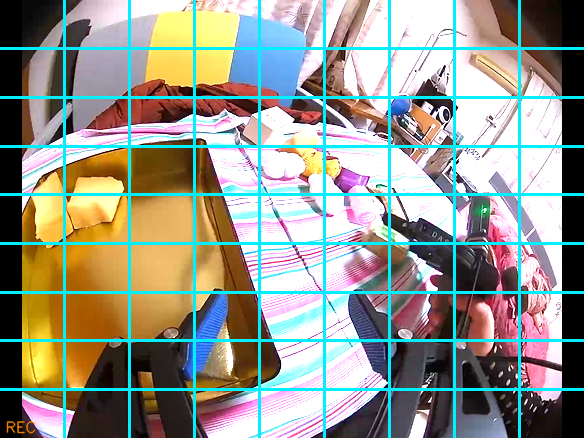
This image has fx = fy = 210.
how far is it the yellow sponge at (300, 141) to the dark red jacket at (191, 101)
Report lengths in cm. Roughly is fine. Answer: about 33 cm
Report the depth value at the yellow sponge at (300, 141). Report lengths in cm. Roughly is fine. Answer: about 32 cm
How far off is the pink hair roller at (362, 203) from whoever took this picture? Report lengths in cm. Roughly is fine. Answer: about 30 cm
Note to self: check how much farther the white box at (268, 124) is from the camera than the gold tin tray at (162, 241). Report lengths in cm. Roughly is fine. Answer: about 14 cm
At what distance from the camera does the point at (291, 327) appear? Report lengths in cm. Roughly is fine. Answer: about 18 cm
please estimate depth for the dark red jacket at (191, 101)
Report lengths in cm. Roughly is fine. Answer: about 40 cm
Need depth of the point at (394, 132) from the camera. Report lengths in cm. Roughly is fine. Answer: about 152 cm
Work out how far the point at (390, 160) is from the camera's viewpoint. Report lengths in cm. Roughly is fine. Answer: about 59 cm
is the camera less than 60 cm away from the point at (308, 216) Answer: yes
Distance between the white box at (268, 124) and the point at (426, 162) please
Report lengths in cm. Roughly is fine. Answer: about 245 cm
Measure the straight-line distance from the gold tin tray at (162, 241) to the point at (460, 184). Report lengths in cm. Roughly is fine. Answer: about 293 cm
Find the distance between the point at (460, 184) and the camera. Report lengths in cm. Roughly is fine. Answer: about 187 cm
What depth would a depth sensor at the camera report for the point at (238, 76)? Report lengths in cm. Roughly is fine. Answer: about 71 cm
